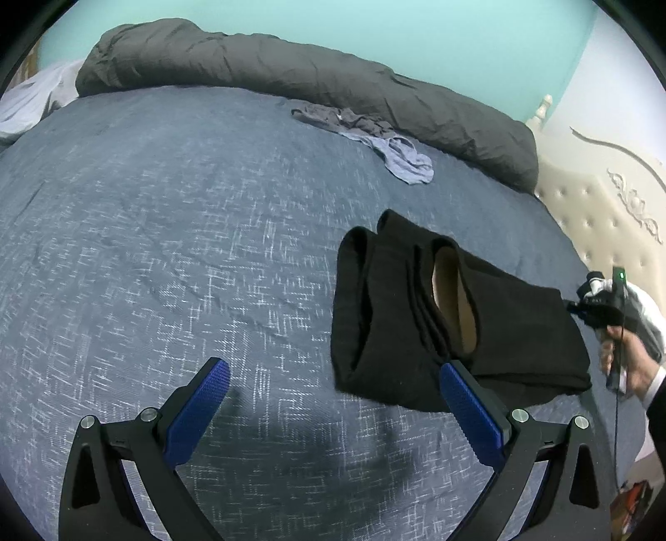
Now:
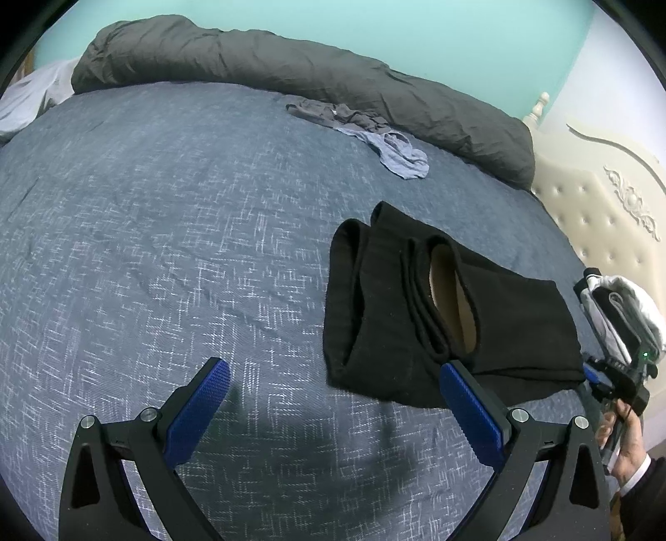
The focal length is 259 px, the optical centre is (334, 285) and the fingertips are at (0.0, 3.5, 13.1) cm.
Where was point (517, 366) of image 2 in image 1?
[520, 372]
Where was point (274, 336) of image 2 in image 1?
[285, 342]
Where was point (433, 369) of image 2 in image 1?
[436, 372]
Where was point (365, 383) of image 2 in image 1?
[373, 389]
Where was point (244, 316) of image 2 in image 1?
[254, 322]
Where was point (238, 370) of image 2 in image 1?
[249, 376]
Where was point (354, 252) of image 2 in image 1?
[362, 259]
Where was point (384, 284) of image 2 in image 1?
[391, 290]
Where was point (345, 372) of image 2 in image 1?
[354, 377]
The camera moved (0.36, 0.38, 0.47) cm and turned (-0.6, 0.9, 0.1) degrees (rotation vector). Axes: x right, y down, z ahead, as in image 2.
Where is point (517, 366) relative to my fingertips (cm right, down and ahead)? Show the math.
In image 1: (520, 372)
Lens distortion: too large to triangulate
Estimated depth ≈ 21.6 cm
Right of the camera ≈ 19.6 cm
Down from the camera ≈ 8.7 cm
From the fingertips = (right, down, depth) - fingertips = (19.6, 8.7, 21.6) - (0.0, 3.5, 13.1) = (19.6, 5.2, 8.5) cm
Between the fingers? no
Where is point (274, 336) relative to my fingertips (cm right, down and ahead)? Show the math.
In image 1: (285, 342)
Lens distortion: small
Without the rotation = (285, 342) rotated by (0.6, -0.9, -0.1) degrees = (281, 339)
Parallax in x = 281 - 274 = 7 px, too small to triangulate
Estimated depth ≈ 18.5 cm
Right of the camera = (x - centre x) × depth / focal length = (274 - 334) × 18.5 / 259 = -4.3 cm
Down from the camera = (y - centre y) × depth / focal length = (336 - 285) × 18.5 / 259 = 3.6 cm
From the fingertips = (right, down, depth) - fingertips = (-4.3, 3.6, 18.5) - (0.0, 3.5, 13.1) = (-4.3, 0.1, 5.4) cm
Between the fingers? no
